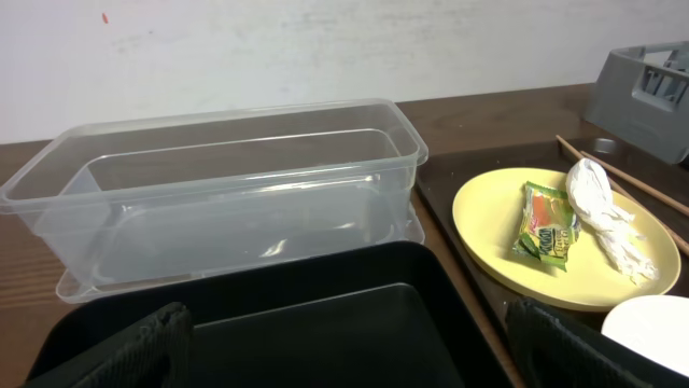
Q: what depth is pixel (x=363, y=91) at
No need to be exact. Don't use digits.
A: fifty-nine centimetres
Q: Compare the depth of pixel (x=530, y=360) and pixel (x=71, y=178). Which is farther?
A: pixel (x=71, y=178)
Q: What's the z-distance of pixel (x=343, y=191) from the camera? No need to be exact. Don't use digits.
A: twenty-nine centimetres
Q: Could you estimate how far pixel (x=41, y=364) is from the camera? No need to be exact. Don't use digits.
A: twenty-one centimetres
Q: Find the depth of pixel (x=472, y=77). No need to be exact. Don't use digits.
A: sixty-one centimetres
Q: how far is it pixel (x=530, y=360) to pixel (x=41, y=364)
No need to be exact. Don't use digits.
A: twenty-seven centimetres
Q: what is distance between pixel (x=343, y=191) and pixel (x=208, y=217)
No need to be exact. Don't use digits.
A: eleven centimetres
